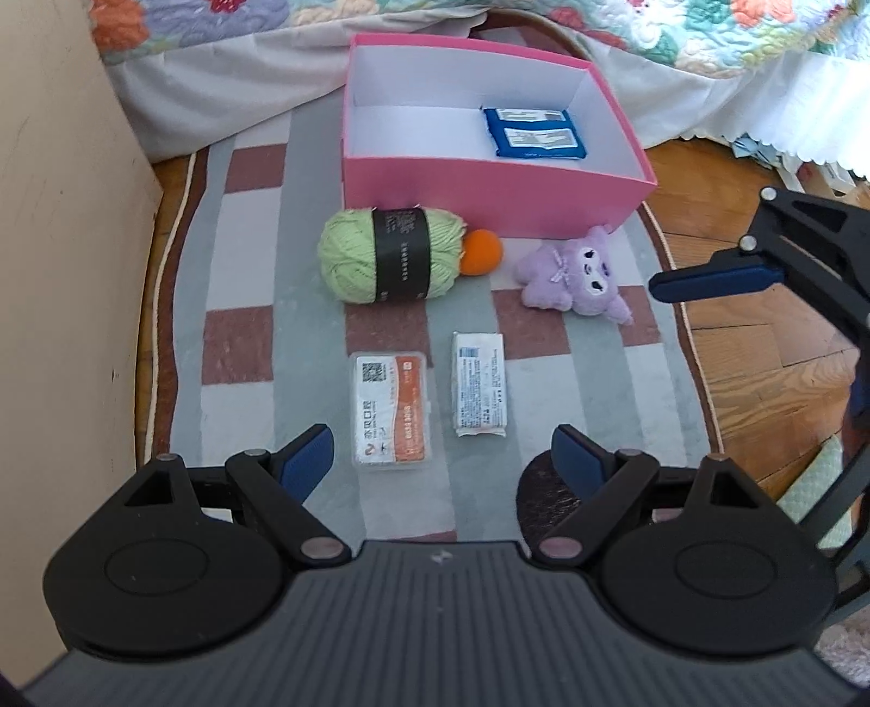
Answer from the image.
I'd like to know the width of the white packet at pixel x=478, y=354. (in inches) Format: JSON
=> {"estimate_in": 1.7}
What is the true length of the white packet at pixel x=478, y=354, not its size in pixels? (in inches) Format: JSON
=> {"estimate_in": 3.2}
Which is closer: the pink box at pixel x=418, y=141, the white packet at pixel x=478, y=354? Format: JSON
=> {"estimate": "white packet"}
